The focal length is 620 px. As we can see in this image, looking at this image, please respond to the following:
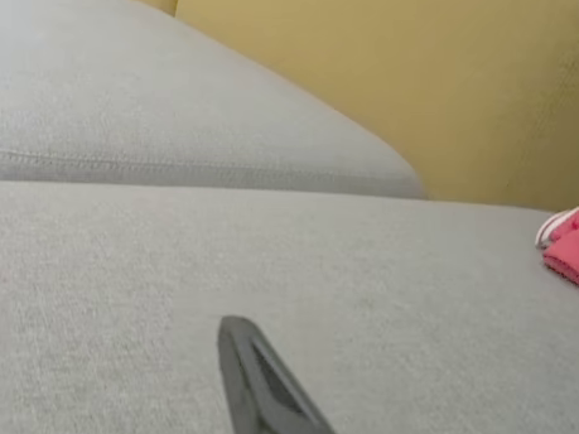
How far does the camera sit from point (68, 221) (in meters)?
0.324

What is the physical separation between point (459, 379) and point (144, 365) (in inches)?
5.49

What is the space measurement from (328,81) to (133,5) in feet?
1.713

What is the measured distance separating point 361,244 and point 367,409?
0.165m

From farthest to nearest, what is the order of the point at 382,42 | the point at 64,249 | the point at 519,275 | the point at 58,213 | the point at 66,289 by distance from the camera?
the point at 382,42 > the point at 519,275 > the point at 58,213 > the point at 64,249 > the point at 66,289

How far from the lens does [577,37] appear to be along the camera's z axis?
0.739 m

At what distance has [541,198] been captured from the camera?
31.22 inches

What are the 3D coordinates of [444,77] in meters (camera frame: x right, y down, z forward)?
(0.175, -0.164, 0.847)

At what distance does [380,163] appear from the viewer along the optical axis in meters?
0.761

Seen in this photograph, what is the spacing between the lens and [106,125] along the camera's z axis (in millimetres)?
591

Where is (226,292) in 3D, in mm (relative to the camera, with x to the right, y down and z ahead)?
(-29, 35, 295)

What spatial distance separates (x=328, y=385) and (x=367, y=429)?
0.077ft

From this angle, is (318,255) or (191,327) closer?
(191,327)

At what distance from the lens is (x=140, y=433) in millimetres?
196

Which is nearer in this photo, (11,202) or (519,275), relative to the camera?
(11,202)

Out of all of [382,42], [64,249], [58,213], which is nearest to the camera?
[64,249]

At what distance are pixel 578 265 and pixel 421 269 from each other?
11.1 cm

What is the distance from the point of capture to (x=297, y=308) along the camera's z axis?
299mm

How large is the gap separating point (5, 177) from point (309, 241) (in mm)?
299

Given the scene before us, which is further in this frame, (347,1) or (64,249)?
(347,1)

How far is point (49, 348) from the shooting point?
0.216m

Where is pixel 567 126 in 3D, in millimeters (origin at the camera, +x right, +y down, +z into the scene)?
(279, -91, 769)

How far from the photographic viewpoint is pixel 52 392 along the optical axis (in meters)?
0.196
